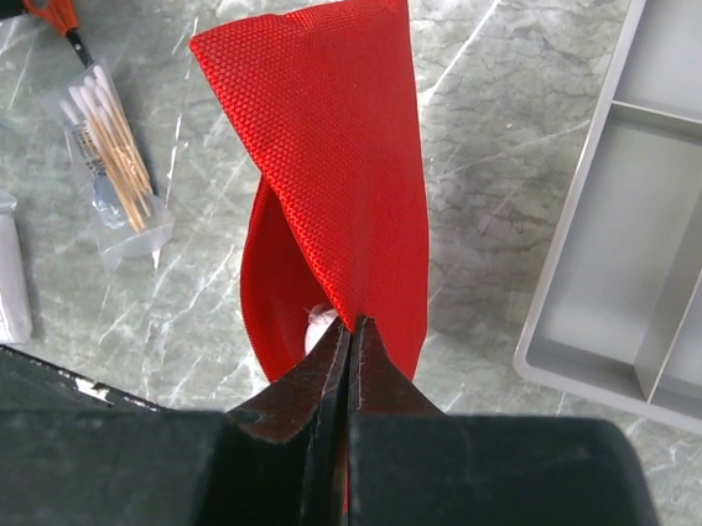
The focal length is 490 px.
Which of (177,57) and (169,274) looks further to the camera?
(169,274)

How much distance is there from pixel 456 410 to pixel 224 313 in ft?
0.558

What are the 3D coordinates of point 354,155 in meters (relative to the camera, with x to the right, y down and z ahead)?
(0.001, -0.029, 0.133)

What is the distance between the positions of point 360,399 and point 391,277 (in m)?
0.082

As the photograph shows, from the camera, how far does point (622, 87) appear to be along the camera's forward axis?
0.841ft

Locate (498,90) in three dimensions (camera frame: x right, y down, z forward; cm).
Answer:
(8.5, -9.9, 27.5)

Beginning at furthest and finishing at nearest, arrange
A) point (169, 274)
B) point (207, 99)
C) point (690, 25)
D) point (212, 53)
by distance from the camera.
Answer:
1. point (169, 274)
2. point (207, 99)
3. point (690, 25)
4. point (212, 53)

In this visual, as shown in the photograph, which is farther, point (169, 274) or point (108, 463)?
point (169, 274)

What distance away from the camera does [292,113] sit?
0.114m

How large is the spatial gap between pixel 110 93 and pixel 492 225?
0.262 metres

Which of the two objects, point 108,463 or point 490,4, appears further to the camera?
point 490,4

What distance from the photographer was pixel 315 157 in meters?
0.119

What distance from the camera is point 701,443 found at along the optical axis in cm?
27.1

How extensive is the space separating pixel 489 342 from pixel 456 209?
0.276ft

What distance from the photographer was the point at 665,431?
0.276m

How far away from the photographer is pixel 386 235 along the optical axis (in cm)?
15.7

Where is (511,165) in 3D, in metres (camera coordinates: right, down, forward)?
(0.094, -0.057, 0.279)

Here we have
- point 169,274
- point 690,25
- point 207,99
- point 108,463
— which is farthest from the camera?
point 169,274

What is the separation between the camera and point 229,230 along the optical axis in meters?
0.334

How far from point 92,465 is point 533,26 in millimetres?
300

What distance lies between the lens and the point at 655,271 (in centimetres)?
26.4

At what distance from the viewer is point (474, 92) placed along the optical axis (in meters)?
0.279

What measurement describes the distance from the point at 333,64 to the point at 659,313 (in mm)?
234
